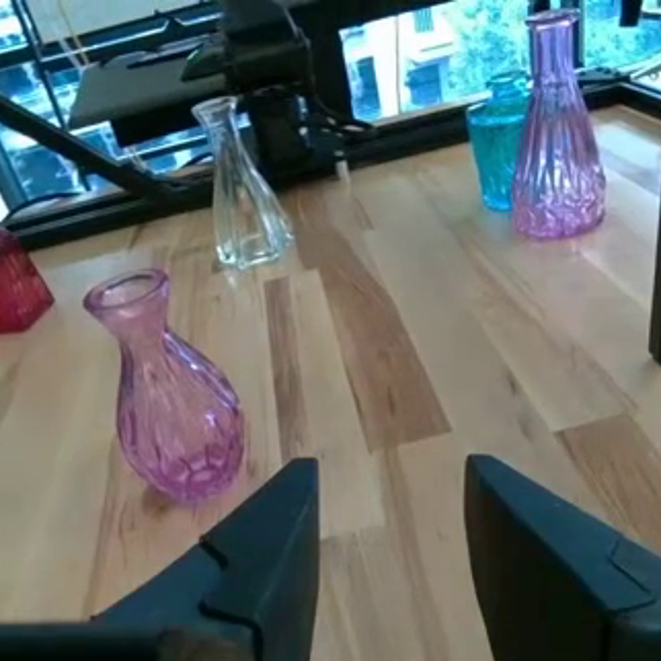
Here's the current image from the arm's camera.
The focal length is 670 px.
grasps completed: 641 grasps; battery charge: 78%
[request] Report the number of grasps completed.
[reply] 641 grasps
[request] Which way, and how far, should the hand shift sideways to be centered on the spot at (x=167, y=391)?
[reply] Left: 8.5 centimetres
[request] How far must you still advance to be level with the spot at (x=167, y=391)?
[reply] 18.4 centimetres
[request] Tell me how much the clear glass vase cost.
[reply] I can't tell what the clear vase cost from a photo.
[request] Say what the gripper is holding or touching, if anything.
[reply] The gripper is open and isn't holding anything.
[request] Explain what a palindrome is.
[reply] A palindrome is a word or phrase that reads the same forwards and backwards.
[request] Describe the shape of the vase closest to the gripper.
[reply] Rounded body, narrow neck, flared rim
